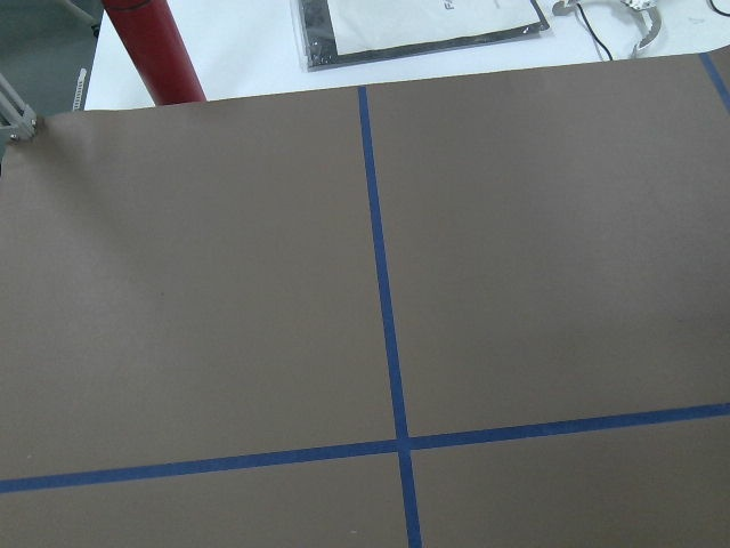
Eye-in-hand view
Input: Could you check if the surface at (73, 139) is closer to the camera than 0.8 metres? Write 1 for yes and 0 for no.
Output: 1
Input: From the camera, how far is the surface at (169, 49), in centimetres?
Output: Its depth is about 60 centimetres.
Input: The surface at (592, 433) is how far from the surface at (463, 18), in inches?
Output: 25 inches or so.
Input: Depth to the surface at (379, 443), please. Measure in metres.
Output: That's 0.44 metres.
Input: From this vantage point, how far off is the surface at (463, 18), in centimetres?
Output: Close to 80 centimetres.
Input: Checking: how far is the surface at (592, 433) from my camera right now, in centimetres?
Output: Its depth is about 43 centimetres.
